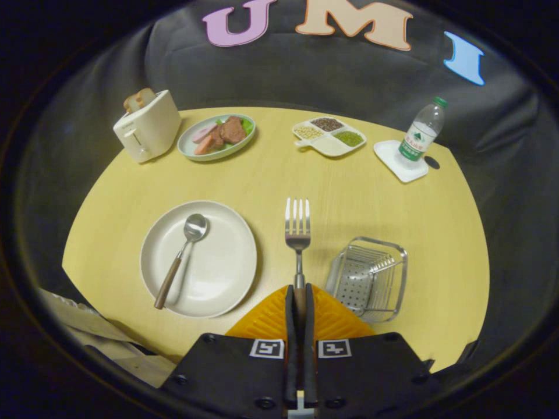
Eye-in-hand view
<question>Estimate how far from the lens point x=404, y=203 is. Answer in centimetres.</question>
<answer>33.4 cm</answer>
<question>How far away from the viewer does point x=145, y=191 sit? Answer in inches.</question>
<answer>15.3 in</answer>
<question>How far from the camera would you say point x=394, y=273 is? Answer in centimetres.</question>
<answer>25.8 cm</answer>
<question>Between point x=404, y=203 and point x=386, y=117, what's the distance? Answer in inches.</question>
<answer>17.3 in</answer>
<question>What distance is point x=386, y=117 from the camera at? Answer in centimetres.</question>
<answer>53.1 cm</answer>
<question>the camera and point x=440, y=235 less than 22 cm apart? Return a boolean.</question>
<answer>false</answer>
